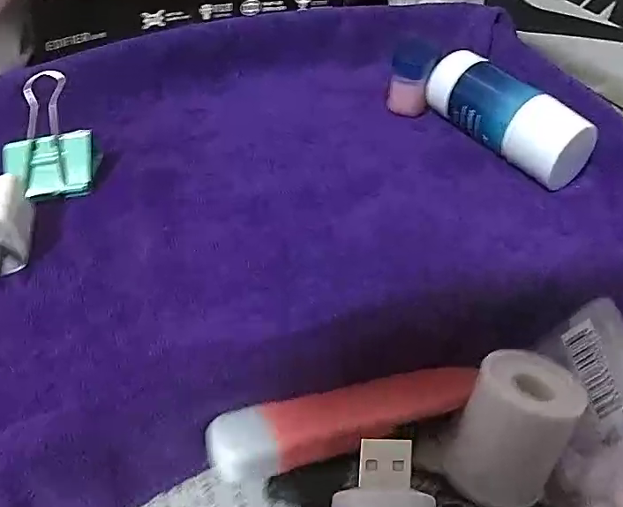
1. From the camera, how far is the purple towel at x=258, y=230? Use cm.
19.5 centimeters or so.
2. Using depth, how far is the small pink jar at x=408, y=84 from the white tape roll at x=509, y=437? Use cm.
Around 17.6 centimeters, point to point.
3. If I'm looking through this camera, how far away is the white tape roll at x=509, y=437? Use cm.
Maybe 11.3 centimeters.
